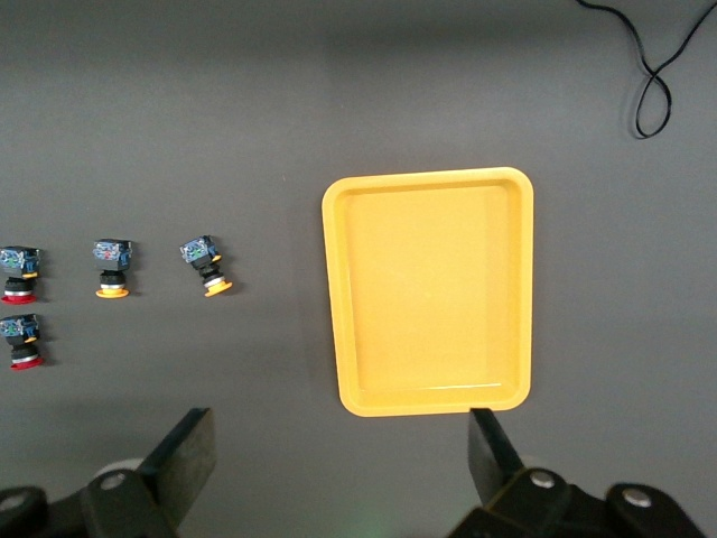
(1) To reach the orange-capped buttons, does the yellow tray at column 433, row 289 need to go left or right, judging by the image?
A: right
B: left
Solution: B
(2) Is the yellow tray at column 433, row 289 less broad than 60 centimeters?
A: No
B: Yes
Solution: B
